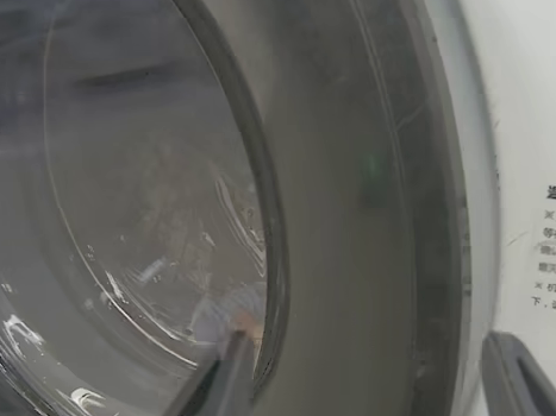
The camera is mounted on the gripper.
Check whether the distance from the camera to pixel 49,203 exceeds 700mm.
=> No
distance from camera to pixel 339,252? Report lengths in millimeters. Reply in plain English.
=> Estimated at 195mm.
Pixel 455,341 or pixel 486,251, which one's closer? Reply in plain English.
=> The closer one is pixel 455,341.
